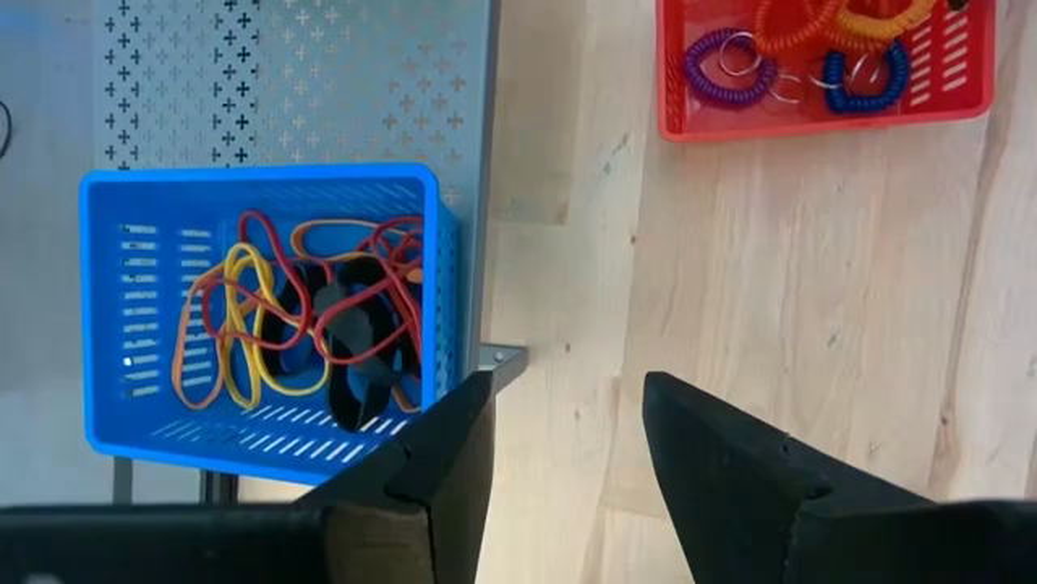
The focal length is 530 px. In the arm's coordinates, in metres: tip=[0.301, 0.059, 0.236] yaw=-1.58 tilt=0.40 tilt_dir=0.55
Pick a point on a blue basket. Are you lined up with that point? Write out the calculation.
Blue basket: pixel (156, 216)
Spot straight below the gripper: (619, 320)
Offset right in the image ≈ -0.189 m
Offset up in the image ≈ 0.052 m
Image right, in the arm's axes = (cos(yaw), sin(yaw)) = (cos(-1.58), sin(-1.58)) = (-0.009, -1.000)
Image up, in the arm's axes = (-sin(yaw), cos(yaw)) = (1.000, -0.009)
Move = offset right * image right + offset up * image up = -0.189 * (-0.009, -1.000) + 0.052 * (1.000, -0.009) = (0.054, 0.189) m
Goal = tip + move = (0.301, 0.059) + (0.054, 0.189) = (0.355, 0.248) m
Distance to move = sqrt(0.054^2 + 0.189^2) = 0.197 m
Lined up (within 0.02 m)? 0.197 >= 0.02, so no
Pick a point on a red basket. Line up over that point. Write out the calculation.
Red basket: pixel (948, 42)
Spot straight below the gripper: (619, 320)
Offset right in the image ≈ 0.171 m
Offset up in the image ≈ 0.149 m
Image right, in the arm's axes = (cos(yaw), sin(yaw)) = (cos(-1.58), sin(-1.58)) = (-0.009, -1.000)
Image up, in the arm's axes = (-sin(yaw), cos(yaw)) = (1.000, -0.009)
Move = offset right * image right + offset up * image up = 0.171 * (-0.009, -1.000) + 0.149 * (1.000, -0.009) = (0.147, -0.172) m
Goal = tip + move = (0.301, 0.059) + (0.147, -0.172) = (0.448, -0.113) m
Distance to move = sqrt(0.147^2 + (-0.172)^2) = 0.226 m
Lined up before moving (within 0.02 m)? 0.226 >= 0.02, so no
